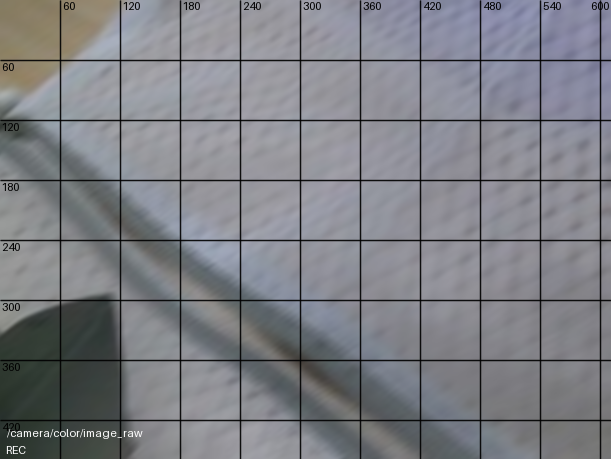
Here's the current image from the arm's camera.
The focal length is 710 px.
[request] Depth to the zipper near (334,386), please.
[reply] Seen from the camera, the zipper near (334,386) lies at a depth of 6.6 inches.
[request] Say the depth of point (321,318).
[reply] In this image, the depth of point (321,318) is roughly 6.9 inches.
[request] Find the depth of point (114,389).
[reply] Looking through the camera, point (114,389) is about 3.7 inches away.
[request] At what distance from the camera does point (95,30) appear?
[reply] The z-distance from the camera to point (95,30) is 10.5 inches.
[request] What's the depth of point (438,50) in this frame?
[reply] The camera is separated from point (438,50) by 7.9 inches.
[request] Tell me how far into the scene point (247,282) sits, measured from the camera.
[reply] The distance between the camera and point (247,282) comes out to 7.4 inches.
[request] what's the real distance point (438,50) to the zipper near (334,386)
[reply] The segment joining point (438,50) and the zipper near (334,386) has a length of 3.9 inches.
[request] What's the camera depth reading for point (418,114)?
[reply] Seen from the camera, point (418,114) lies at a depth of 7.6 inches.
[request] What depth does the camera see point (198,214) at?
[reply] In this image, the depth of point (198,214) is roughly 8.0 inches.
